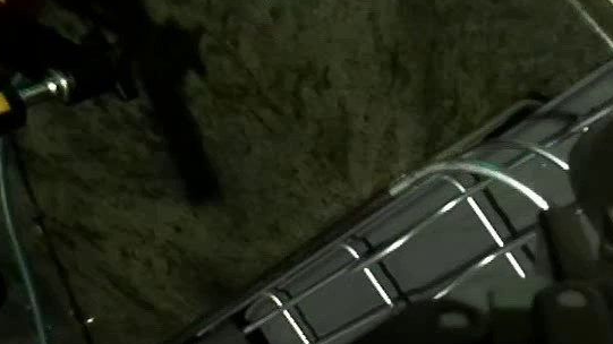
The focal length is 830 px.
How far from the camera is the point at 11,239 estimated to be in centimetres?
78.2

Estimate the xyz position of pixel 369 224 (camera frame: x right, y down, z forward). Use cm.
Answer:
(3.4, 2.8, 44.4)

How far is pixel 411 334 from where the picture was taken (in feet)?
0.380

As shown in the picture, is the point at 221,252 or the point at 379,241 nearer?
the point at 379,241

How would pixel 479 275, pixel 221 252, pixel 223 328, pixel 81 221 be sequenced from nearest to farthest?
pixel 479 275
pixel 223 328
pixel 221 252
pixel 81 221

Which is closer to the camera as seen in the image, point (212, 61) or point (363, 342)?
point (363, 342)

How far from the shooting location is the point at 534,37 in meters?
0.380

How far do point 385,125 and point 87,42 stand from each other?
0.170 m

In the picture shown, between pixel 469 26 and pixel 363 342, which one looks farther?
pixel 469 26

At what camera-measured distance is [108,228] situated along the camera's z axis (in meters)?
0.724

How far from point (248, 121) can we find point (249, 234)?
9.2 centimetres

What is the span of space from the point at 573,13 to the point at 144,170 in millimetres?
384

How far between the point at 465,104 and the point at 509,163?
61 millimetres

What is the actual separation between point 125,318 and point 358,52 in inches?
16.25

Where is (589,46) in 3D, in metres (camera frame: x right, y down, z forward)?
(0.128, -0.057, 0.362)

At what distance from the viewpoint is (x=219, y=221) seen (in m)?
0.619

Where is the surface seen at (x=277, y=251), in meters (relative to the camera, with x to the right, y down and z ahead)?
(-0.019, 0.056, 0.586)

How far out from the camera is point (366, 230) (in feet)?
1.462

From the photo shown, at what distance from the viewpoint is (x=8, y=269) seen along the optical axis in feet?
2.823

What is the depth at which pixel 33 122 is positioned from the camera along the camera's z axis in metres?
0.735

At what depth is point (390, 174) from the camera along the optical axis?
18.94 inches

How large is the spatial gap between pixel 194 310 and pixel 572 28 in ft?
1.397

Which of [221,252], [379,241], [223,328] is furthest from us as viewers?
[221,252]
